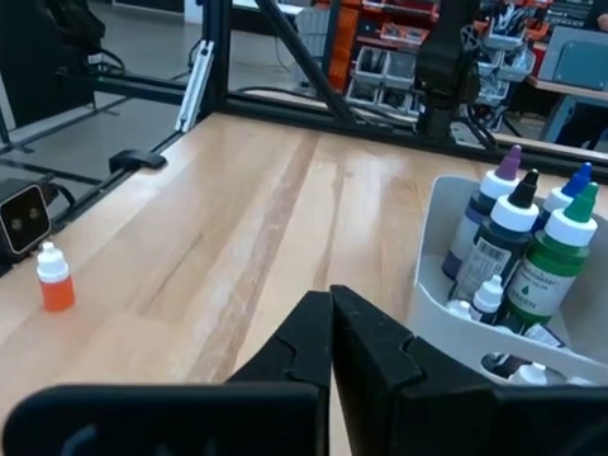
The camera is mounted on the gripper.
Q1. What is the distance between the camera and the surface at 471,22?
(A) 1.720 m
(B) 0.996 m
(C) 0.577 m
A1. C

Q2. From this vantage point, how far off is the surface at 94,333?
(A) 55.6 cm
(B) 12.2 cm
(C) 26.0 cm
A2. C

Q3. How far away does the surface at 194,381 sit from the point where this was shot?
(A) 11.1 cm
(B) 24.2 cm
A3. B

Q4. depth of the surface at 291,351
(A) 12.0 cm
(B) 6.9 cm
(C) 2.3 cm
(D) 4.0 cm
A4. B

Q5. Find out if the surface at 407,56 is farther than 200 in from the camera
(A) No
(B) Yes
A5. A

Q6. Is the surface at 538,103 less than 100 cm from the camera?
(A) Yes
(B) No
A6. B

